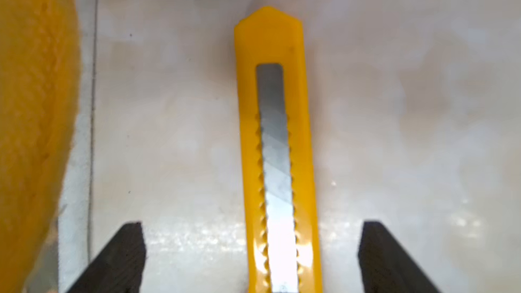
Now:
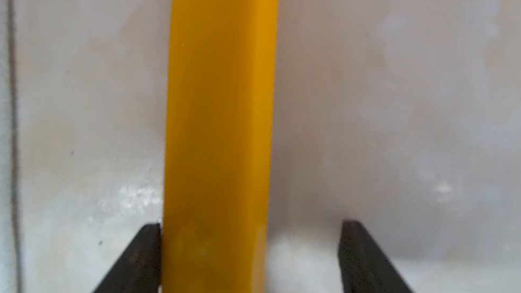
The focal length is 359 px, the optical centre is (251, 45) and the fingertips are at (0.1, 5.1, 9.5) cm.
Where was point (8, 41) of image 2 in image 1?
[90, 116]
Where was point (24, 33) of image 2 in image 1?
[100, 111]
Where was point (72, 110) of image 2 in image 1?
[130, 162]
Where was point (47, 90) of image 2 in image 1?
[114, 148]
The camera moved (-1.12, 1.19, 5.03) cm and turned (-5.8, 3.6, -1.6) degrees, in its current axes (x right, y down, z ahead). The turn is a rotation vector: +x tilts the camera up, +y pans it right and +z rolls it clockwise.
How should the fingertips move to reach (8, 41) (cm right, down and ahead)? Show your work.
Same point in image 1: (90, 116)
Lens distortion: small
With the camera's turn undone = (90, 116) rotated by (5.8, -3.6, 1.6) degrees = (63, 76)
Shift in x = 63 - 8 = 55 px
Pixels from centre = 63 - 251 = -188 px
Depth = (focal length * move right - pixels from centre * move ahead) / shift = (359 * (-1.12) - (-188) * 5.03) / 55 = (-402.08 - (-945.64)) / 55 = 543.56 / 55 = 9.9 cm
Right of the camera = (x - centre x) * depth / focal length = (8 - 251) * 9.9 / 359 = -6.7 cm
Down from the camera = (y - centre y) * depth / focal length = (41 - 45) * 9.9 / 359 = -0.1 cm
From the fingertips = (right, down, depth) - fingertips = (-6.7, -0.1, 9.9) - (0.1, 5.1, 9.5) = (-6.8, -5.2, 0.4) cm
Between the fingers? no
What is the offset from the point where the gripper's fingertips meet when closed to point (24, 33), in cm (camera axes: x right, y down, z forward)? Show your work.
Same point in image 1: (100, 111)
Lens distortion: small
With the camera's turn undone = (100, 111) rotated by (5.8, -3.6, 1.6) degrees = (74, 71)
Shift in x = 74 - 24 = 50 px
Pixels from centre = 74 - 251 = -177 px
Depth = (focal length * move right - pixels from centre * move ahead) / shift = (359 * (-1.12) - (-177) * 5.03) / 50 = (-402.08 - (-890.31)) / 50 = 488.23 / 50 = 9.8 cm
Right of the camera = (x - centre x) * depth / focal length = (24 - 251) * 9.8 / 359 = -6.2 cm
Down from the camera = (y - centre y) * depth / focal length = (33 - 45) * 9.8 / 359 = -0.3 cm
From the fingertips = (right, down, depth) - fingertips = (-6.2, -0.3, 9.8) - (0.1, 5.1, 9.5) = (-6.3, -5.4, 0.3) cm
Between the fingers? no
